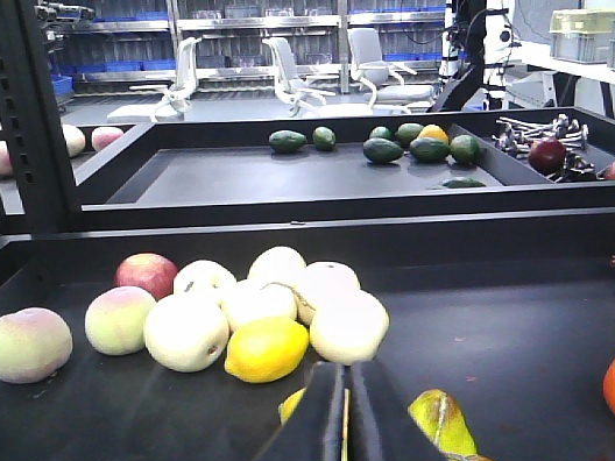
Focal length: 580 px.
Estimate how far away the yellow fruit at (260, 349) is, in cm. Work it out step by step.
Real size ≈ 8.0 cm
Endpoints: (227, 349), (305, 349)
Size in the image = 305 - 227 = 78 px
Depth = focal length × real size / size in the image = 580 × 8.0 / 78 = 59.5 cm
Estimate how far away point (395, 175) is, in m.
1.288
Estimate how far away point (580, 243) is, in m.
0.854
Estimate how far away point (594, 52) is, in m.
2.631
